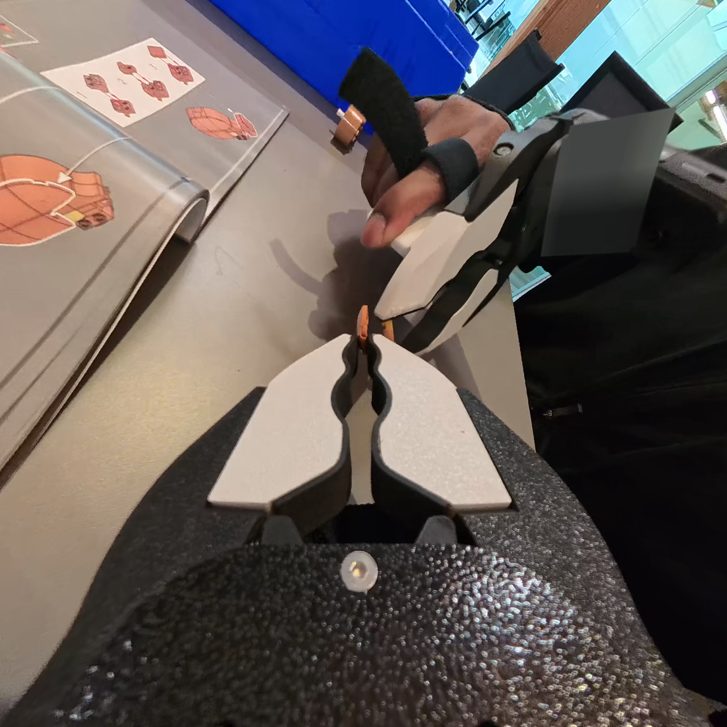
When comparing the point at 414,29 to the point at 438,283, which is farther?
the point at 414,29

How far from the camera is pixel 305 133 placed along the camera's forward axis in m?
0.275

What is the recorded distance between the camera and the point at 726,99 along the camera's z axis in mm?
3287

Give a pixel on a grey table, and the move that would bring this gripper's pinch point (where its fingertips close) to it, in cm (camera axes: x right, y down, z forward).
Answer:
(165, 377), offset (-8.5, 1.7, -1.1)

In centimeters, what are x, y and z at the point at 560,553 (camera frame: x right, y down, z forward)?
(3.6, 3.4, 5.5)

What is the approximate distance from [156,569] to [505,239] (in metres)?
0.210

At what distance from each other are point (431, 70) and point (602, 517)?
42.0 centimetres

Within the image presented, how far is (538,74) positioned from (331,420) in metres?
1.165

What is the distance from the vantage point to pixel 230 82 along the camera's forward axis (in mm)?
239

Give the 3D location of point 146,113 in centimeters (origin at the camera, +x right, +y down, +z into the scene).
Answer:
(-12.7, -14.6, 17.8)

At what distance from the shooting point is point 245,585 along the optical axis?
0.154 ft

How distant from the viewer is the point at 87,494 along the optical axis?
104 mm

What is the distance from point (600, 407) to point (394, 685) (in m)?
0.303

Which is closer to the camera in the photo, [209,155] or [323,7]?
[209,155]

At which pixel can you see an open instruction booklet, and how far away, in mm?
(118, 165), 117 mm

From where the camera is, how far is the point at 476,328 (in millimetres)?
313

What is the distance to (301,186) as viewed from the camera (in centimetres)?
24.1

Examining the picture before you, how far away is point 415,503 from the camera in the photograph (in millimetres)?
66

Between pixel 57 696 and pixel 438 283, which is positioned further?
pixel 438 283
